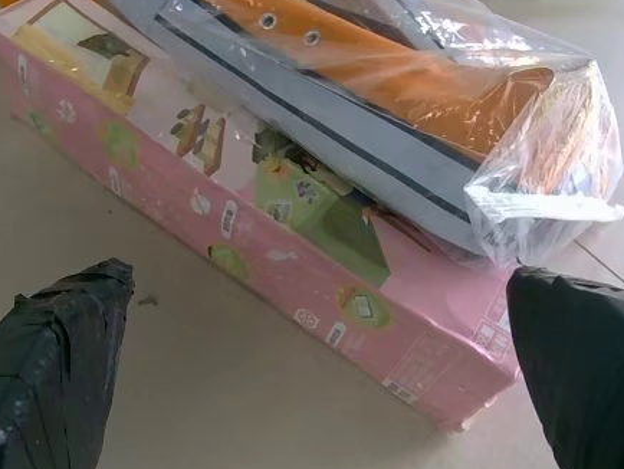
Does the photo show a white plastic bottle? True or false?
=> False.
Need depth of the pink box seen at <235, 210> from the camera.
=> ~21.3 centimeters.
